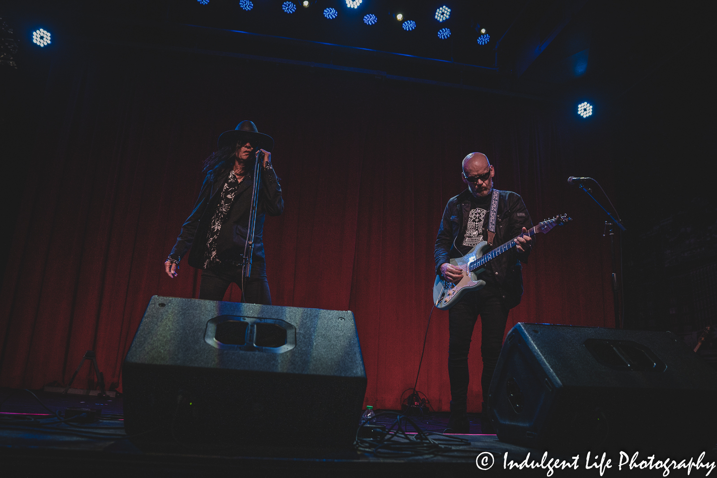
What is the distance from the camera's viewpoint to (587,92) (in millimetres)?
5371

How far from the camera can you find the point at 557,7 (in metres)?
4.20

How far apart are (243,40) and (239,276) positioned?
3499 millimetres

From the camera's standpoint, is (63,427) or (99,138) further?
(99,138)

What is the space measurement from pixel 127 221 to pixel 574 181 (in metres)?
4.21

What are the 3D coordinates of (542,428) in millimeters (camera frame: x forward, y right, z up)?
(1567, 661, -678)

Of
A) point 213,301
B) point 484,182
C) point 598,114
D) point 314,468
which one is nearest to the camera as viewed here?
point 314,468

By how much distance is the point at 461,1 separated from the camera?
442 cm

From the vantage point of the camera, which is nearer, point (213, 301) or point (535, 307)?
point (213, 301)

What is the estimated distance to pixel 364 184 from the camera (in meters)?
5.04

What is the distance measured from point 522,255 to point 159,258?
3.56 m

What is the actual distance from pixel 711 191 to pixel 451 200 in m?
2.85

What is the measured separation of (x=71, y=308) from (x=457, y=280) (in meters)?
3.85

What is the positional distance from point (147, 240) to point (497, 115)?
14.3ft

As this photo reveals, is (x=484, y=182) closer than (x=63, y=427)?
No

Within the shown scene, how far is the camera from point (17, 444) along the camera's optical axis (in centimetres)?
110

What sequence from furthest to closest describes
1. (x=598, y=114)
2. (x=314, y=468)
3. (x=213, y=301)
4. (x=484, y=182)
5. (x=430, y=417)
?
1. (x=598, y=114)
2. (x=430, y=417)
3. (x=484, y=182)
4. (x=213, y=301)
5. (x=314, y=468)

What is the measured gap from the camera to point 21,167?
4.48m

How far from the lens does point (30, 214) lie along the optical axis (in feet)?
14.5

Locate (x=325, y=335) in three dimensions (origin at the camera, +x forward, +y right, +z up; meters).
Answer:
(1.50, -0.11, -0.33)

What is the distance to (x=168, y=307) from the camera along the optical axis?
59.4 inches

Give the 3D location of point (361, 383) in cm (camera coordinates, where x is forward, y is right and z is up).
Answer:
(135, 1, -45)

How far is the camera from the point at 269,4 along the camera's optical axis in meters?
4.51
